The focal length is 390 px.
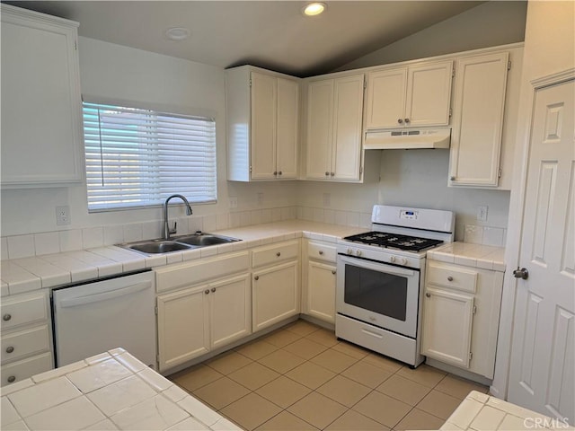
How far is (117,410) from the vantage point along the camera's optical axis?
3.24 ft

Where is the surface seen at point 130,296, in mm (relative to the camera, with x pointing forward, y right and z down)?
(2420, -972, 504)

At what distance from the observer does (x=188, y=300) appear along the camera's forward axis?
9.04 feet

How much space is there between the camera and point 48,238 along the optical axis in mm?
2584

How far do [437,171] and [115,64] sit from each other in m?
2.67

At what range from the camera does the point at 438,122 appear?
301 cm

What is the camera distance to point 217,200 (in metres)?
3.62

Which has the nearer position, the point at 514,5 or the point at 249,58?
the point at 514,5

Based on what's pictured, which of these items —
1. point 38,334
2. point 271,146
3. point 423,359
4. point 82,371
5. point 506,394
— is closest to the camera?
point 82,371

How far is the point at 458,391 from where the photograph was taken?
2.69 meters

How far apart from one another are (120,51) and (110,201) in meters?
1.10

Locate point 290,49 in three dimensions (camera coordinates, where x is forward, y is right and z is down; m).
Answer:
(3.42, 0.03, -1.45)

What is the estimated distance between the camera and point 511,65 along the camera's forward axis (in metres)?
2.65

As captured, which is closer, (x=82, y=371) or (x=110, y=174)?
(x=82, y=371)

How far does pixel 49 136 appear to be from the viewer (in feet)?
7.40

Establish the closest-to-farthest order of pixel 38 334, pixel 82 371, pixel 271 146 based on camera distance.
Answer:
pixel 82 371
pixel 38 334
pixel 271 146

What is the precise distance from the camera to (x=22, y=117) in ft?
7.06

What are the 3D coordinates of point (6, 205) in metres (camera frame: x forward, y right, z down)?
(2.40, -1.73, -0.06)

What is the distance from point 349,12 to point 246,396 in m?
2.84

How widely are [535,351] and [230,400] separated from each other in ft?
6.09

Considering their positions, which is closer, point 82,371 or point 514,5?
point 82,371

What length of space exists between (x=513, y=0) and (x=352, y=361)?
298 centimetres

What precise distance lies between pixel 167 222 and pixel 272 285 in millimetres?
1034
